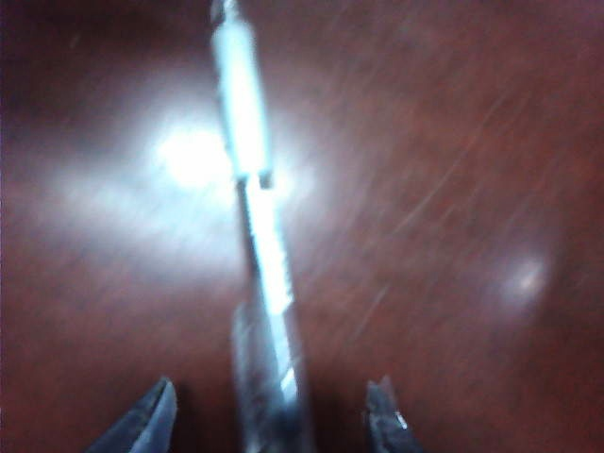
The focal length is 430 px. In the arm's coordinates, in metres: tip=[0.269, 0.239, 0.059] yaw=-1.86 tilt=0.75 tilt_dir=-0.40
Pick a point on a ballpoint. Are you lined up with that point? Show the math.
Ballpoint: at (260, 284)
Going straight down, the gripper lands at: (267, 381)
Gap right in the picture ≈ -0.003 m
Gap up in the picture ≈ 0.025 m
Picture right, in the arm's axes = (cos(yaw), sin(yaw)) = (cos(-1.86), sin(-1.86)) = (-0.285, -0.958)
Picture up, in the arm's axes = (-sin(yaw), cos(yaw)) = (0.958, -0.285)
Move = gap right × picture right + gap up × picture up = -0.003 × (-0.285, -0.958) + 0.025 × (0.958, -0.285) = (0.025, -0.004) m
New position = tip + move = (0.269, 0.239) + (0.025, -0.004) = (0.294, 0.235) m
Distance to move = √(0.025² + (-0.004)²) = 0.025 m
Lined up (within 0.02 m)? 0.025 ≥ 0.02, so no
